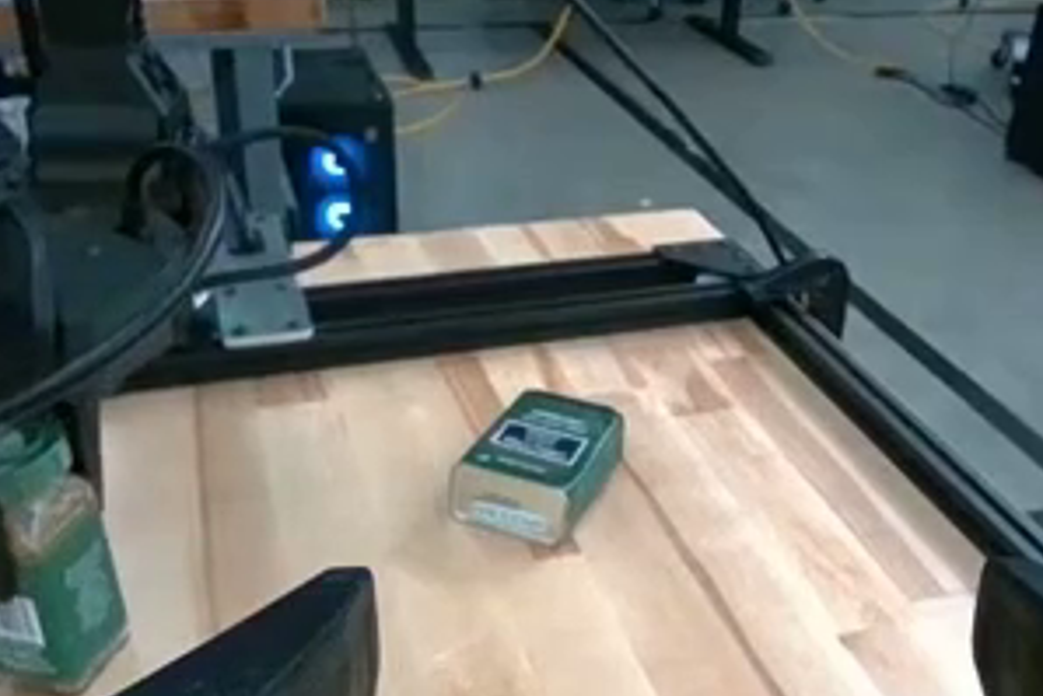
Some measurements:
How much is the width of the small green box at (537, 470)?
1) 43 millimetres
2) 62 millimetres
2)
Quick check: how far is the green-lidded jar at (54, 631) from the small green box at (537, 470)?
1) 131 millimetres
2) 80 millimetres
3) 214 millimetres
3)
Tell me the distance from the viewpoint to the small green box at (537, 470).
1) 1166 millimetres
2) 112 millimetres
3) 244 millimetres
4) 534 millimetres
4)
